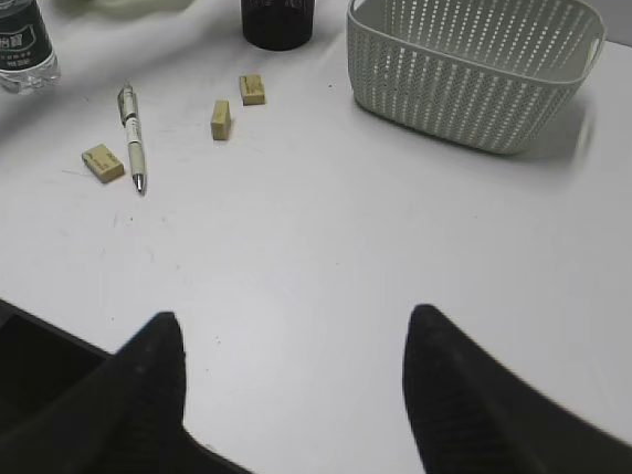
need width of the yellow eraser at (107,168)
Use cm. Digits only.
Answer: 2.2
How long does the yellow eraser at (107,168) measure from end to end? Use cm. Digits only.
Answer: 3.4
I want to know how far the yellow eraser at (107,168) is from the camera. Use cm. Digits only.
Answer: 44.8
